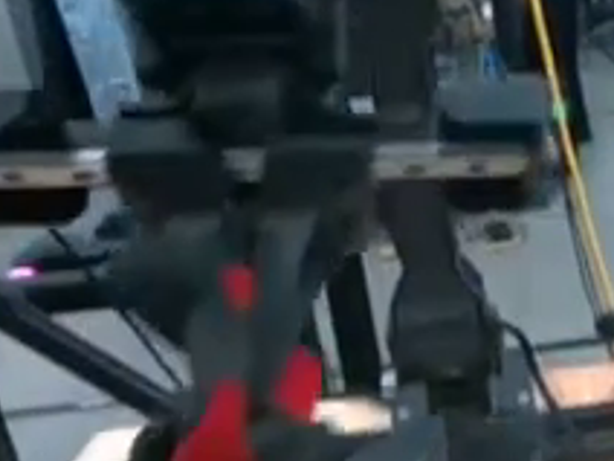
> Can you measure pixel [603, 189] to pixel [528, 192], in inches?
176.7 in
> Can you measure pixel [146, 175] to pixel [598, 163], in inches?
196.1 in
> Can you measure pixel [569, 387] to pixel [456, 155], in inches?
23.8 in
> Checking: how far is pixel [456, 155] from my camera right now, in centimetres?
29.3 cm
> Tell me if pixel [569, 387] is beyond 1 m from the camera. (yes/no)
No
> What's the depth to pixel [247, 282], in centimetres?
27.8 cm
